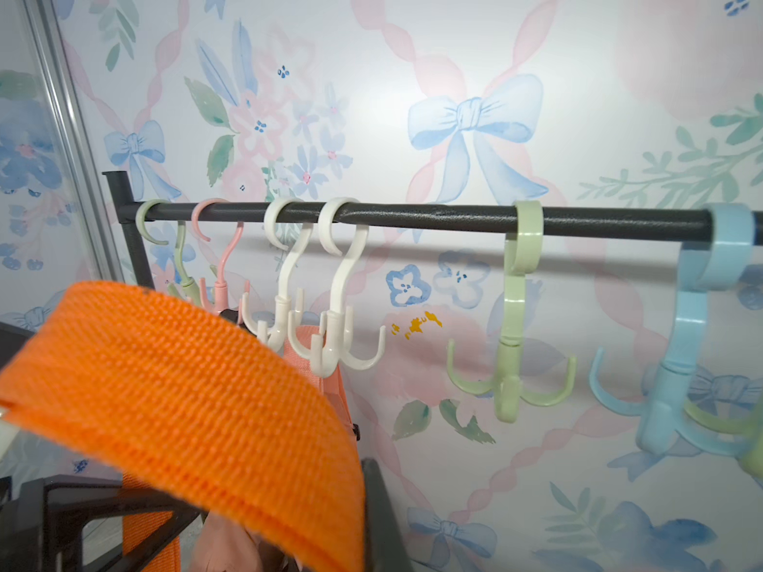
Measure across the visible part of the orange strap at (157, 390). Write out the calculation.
Actual size ≈ 7.5 cm
Endpoints: (39, 331), (363, 495)
Size in the image = √((363 − 39)² + (495 − 331)²) = 363 px
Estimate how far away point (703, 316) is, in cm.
18.2
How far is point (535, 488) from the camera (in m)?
0.460
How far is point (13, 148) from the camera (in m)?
0.528
